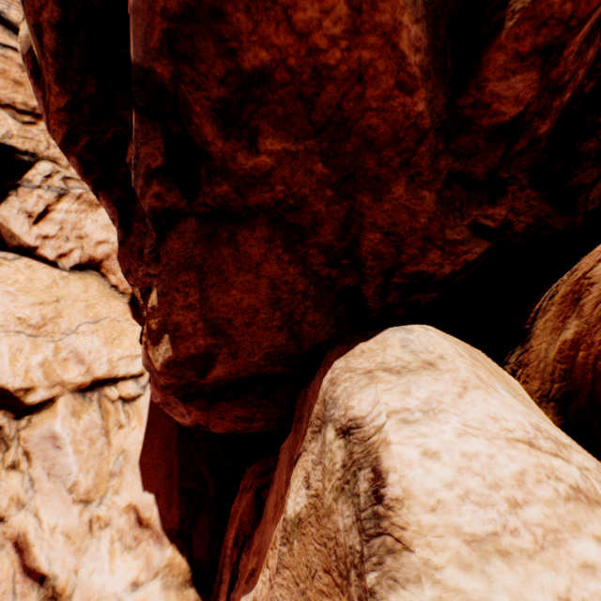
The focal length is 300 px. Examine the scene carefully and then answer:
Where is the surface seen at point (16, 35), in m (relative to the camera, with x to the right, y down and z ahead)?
(-15.67, -14.64, 16.58)

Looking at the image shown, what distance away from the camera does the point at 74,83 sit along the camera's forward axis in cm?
496

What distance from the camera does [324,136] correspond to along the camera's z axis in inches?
122

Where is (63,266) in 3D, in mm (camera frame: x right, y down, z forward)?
(-11522, -1665, 14602)

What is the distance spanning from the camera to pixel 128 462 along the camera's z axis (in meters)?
9.50

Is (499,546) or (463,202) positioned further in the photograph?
(463,202)

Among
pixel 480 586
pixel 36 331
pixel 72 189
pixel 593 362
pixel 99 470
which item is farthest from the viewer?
pixel 72 189

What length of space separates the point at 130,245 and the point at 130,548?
766 cm

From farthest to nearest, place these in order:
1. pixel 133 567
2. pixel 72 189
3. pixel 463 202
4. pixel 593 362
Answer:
1. pixel 72 189
2. pixel 133 567
3. pixel 463 202
4. pixel 593 362

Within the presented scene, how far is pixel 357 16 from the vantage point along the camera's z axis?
2324 mm

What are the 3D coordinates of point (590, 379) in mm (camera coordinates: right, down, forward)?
(2376, 651, 2465)

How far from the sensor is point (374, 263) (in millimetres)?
4168

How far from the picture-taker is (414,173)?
3617mm

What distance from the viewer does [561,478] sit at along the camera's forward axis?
1671 mm

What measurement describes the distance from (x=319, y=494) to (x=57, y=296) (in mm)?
14930

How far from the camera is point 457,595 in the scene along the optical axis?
1244mm

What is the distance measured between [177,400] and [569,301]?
20.7 feet

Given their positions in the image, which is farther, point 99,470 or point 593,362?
point 99,470

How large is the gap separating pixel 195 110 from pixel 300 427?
11.5 ft

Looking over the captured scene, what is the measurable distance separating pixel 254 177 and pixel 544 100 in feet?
11.0

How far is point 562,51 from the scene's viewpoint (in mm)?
2928

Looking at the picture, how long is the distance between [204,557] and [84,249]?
14069 millimetres

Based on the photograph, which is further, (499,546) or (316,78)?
(316,78)
